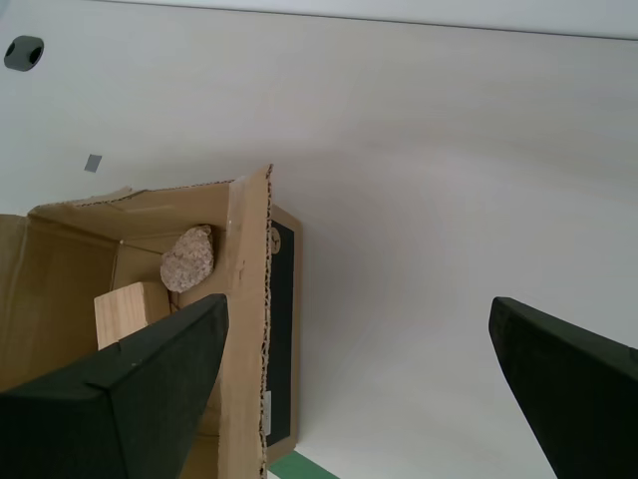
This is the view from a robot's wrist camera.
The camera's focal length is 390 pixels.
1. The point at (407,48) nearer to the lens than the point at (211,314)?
nope
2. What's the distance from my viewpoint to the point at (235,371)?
roughly 0.210 m
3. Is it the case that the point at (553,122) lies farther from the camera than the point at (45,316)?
nope
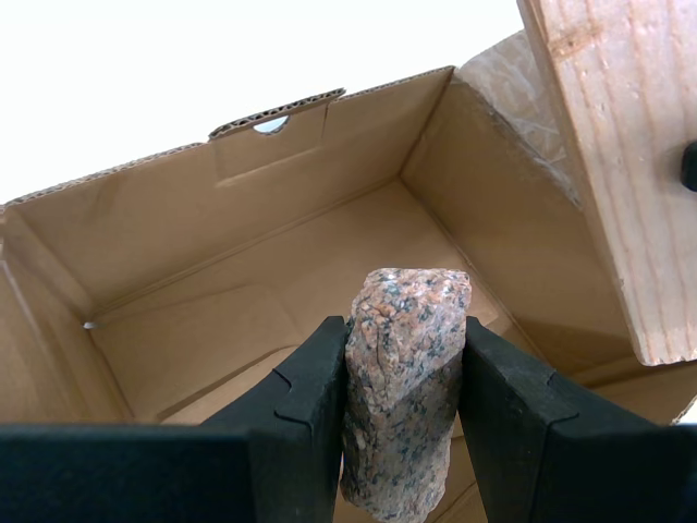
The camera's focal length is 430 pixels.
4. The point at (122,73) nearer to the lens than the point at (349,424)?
nope
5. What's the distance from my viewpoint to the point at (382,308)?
roughly 0.087 m
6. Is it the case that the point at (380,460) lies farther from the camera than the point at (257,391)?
yep
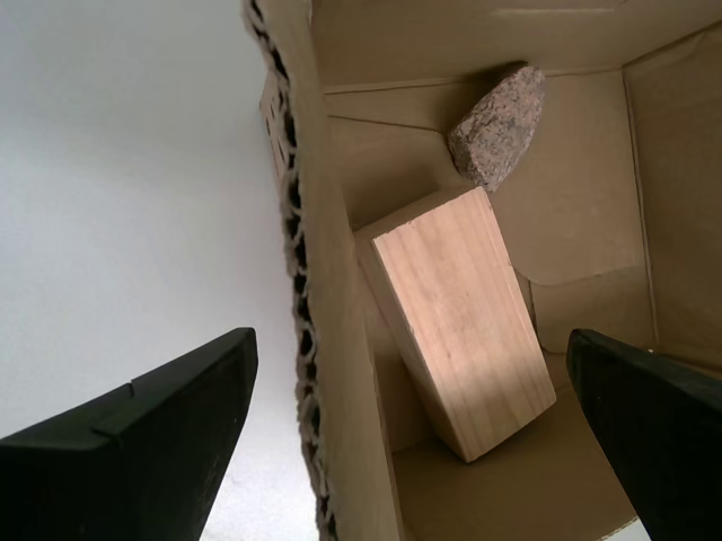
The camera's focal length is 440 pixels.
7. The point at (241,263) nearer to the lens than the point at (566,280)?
yep
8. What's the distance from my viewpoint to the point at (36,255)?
roughly 0.188 m
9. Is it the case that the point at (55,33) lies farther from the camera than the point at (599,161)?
nope
